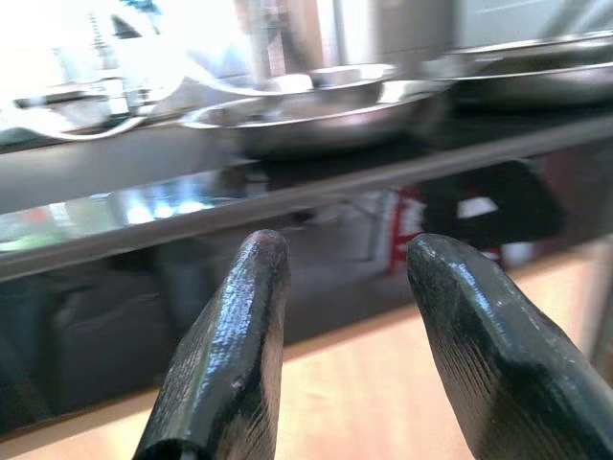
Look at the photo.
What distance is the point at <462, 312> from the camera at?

69 mm

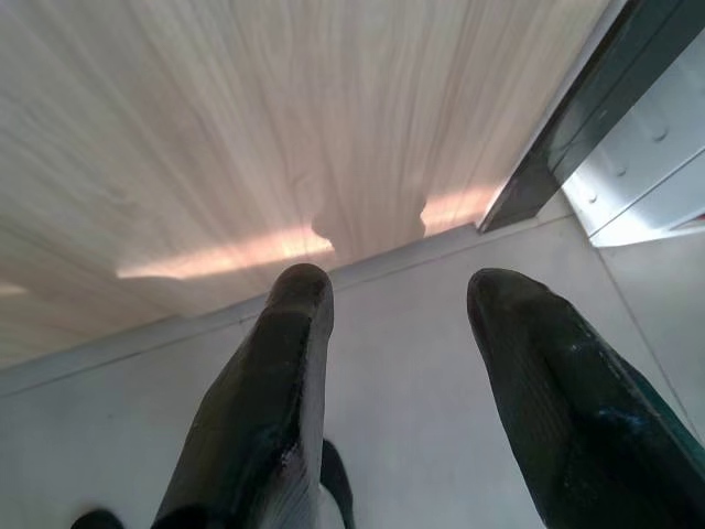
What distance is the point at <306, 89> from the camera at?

292 mm

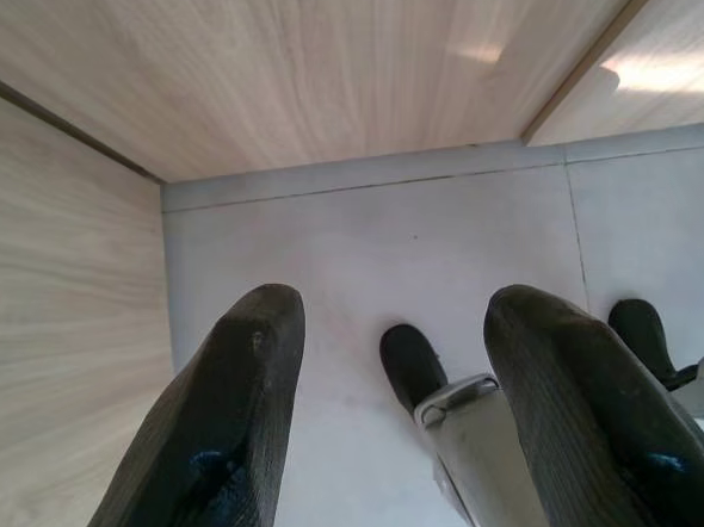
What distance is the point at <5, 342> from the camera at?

370 mm

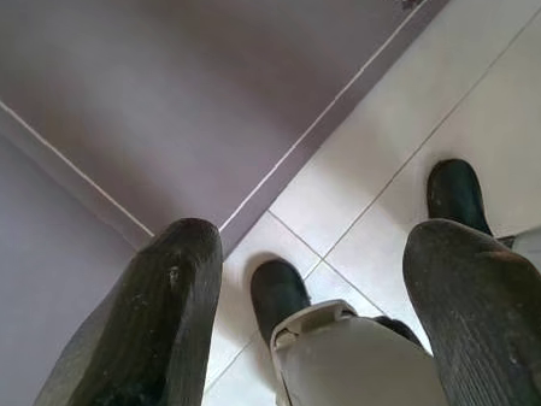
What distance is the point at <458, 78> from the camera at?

633 mm

